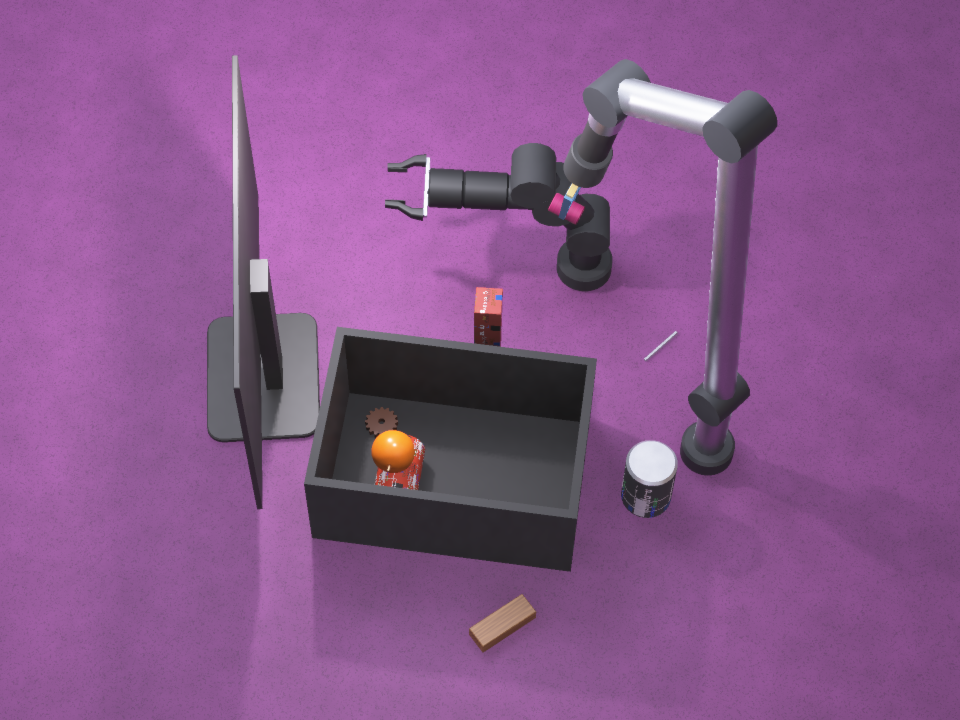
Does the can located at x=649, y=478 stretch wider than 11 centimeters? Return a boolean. false
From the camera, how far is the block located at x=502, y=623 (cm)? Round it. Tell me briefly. About 276 centimeters.
